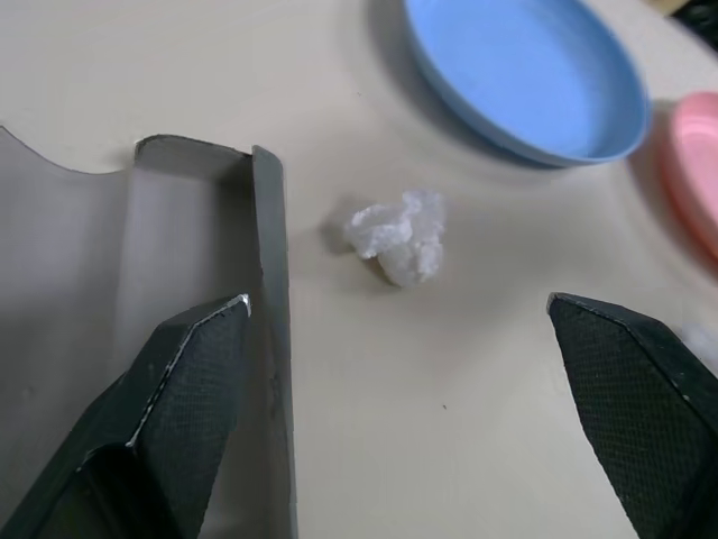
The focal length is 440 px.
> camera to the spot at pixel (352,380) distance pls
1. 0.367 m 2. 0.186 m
2. 0.186 m
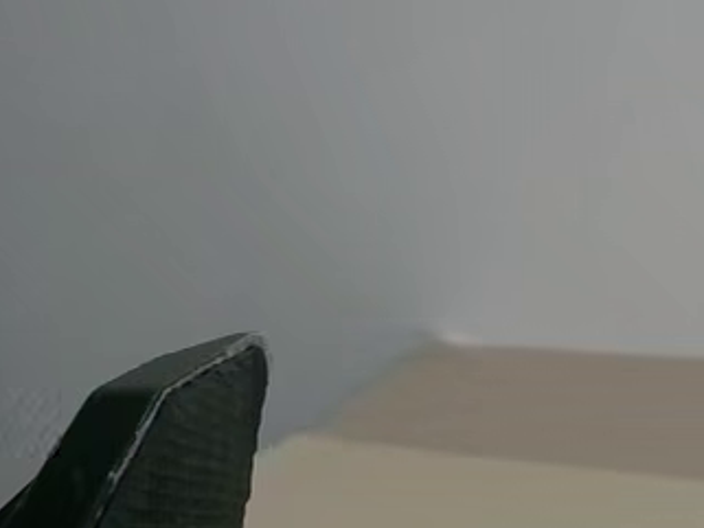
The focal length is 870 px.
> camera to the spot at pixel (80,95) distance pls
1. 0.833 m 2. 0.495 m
1. 0.833 m
